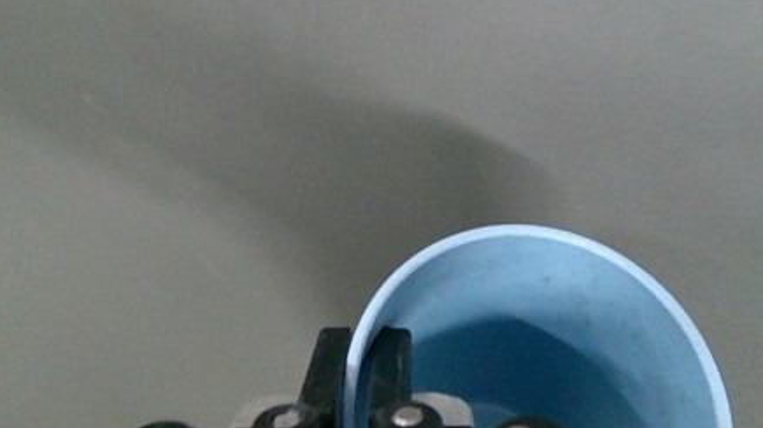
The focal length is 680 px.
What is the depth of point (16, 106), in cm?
25.2
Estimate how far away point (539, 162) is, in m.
0.210
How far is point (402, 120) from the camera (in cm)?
21.6
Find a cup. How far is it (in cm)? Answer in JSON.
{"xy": [537, 321], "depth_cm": 17.4}
